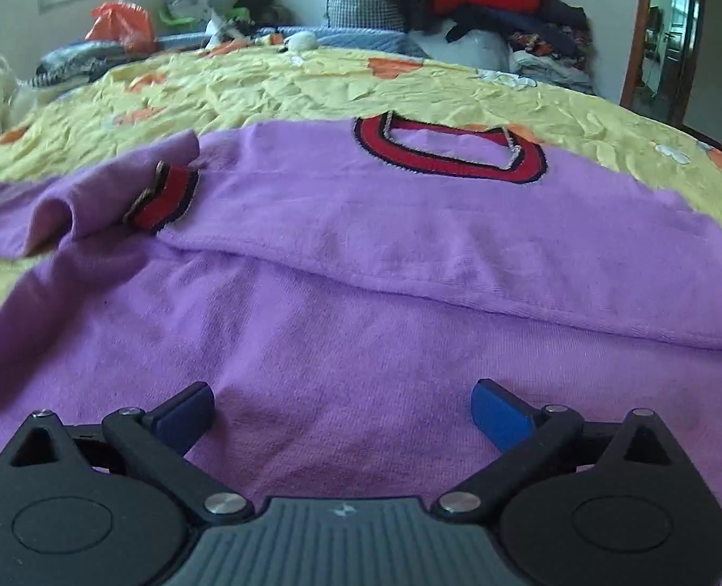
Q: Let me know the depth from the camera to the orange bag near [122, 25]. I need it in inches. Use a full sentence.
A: Measured from the camera, the orange bag near [122, 25] is 43.3 inches away.
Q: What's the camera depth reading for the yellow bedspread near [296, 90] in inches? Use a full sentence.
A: The distance between the lens and the yellow bedspread near [296, 90] is 18.0 inches.
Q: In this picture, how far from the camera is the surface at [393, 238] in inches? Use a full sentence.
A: Seen from the camera, the surface at [393, 238] lies at a depth of 8.3 inches.
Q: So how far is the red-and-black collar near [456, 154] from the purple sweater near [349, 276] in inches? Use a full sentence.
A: The distance of the red-and-black collar near [456, 154] from the purple sweater near [349, 276] is about 7.1 inches.
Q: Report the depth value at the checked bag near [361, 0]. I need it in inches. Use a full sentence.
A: The camera is separated from the checked bag near [361, 0] by 59.3 inches.
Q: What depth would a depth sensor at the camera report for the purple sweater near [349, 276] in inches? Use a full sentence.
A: The purple sweater near [349, 276] lies at roughly 7.4 inches from the camera.
